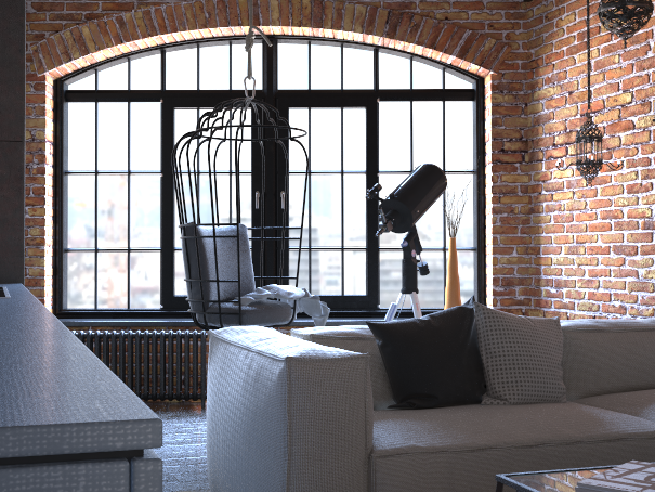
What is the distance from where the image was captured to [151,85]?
43497 mm

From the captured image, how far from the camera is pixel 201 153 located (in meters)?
43.9

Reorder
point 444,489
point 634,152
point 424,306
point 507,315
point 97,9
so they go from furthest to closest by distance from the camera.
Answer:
point 424,306
point 97,9
point 634,152
point 507,315
point 444,489

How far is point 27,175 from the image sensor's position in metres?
6.16

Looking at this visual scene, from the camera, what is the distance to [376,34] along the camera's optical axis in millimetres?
6206

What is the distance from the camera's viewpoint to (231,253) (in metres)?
4.94

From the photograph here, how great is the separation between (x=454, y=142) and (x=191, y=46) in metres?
38.0

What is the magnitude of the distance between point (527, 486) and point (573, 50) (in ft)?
13.4

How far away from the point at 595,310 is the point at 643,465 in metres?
3.37

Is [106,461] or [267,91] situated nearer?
[106,461]

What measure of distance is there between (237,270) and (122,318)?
1.71m

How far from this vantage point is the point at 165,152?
21.1 ft

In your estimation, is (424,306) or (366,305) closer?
(366,305)

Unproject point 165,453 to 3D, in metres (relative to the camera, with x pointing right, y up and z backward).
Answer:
(-0.77, -0.98, -4.54)

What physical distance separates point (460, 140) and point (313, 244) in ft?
26.9

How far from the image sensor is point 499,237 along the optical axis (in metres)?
6.25

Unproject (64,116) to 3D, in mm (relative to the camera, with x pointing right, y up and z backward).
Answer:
(-1777, 874, -6412)

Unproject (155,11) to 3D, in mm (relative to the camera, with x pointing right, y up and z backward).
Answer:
(-1112, 1514, -6141)

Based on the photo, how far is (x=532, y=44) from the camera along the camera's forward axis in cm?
621

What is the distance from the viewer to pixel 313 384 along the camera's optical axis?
2.75 m

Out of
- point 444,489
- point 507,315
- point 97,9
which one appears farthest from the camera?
point 97,9

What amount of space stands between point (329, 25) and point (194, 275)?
2280 millimetres

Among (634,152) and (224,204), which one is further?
(224,204)
